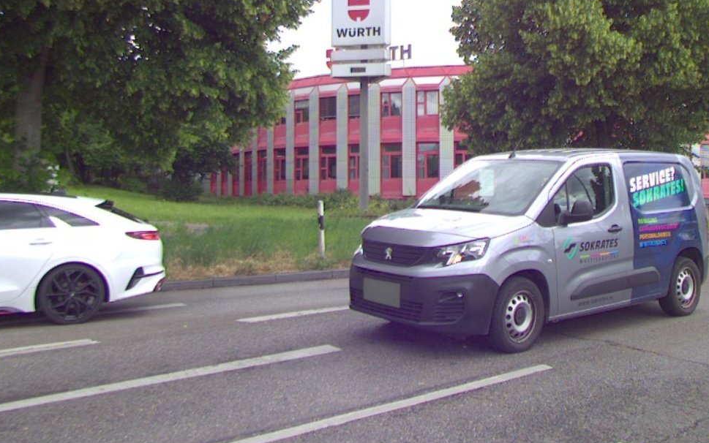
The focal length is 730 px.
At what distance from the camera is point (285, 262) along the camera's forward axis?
12.4m

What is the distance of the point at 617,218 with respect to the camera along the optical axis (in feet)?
23.1

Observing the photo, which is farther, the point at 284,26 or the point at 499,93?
the point at 499,93

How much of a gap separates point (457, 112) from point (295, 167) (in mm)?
25328

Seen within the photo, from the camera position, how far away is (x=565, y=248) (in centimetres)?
659

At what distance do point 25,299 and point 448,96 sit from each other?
1497 cm

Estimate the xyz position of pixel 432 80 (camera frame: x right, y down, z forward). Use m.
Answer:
(4.32, -7.52, 39.53)

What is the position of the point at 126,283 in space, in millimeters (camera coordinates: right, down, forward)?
(-2507, 648, 8254)

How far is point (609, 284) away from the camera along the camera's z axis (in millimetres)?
6967

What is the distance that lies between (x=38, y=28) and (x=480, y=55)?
11991 millimetres

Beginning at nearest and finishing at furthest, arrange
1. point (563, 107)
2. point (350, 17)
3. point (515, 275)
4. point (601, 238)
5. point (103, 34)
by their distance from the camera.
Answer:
point (515, 275) < point (601, 238) < point (103, 34) < point (563, 107) < point (350, 17)

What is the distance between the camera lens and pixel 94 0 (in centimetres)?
950

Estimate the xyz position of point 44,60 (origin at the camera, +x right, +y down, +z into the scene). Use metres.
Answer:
(-5.10, -2.57, 12.16)

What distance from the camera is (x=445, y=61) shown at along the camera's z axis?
39638 millimetres

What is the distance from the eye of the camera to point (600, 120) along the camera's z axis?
67.1 feet

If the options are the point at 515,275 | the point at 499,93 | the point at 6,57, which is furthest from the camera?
the point at 499,93

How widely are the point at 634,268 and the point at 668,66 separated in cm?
1100

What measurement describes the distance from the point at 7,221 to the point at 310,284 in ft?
14.5

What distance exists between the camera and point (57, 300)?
26.7ft

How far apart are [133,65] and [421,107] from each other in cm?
3436

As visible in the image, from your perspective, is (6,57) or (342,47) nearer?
(6,57)

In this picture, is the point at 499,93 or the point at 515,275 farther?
the point at 499,93

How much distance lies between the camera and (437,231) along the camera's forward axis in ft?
20.5
